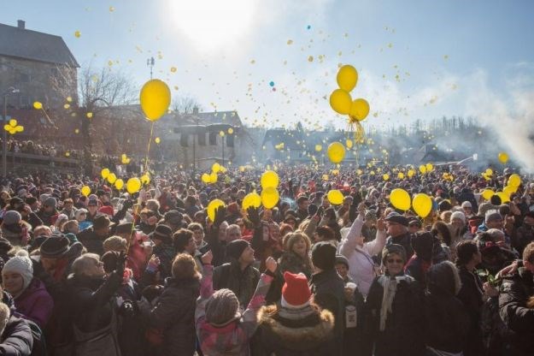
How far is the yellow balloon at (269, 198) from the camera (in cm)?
670.3
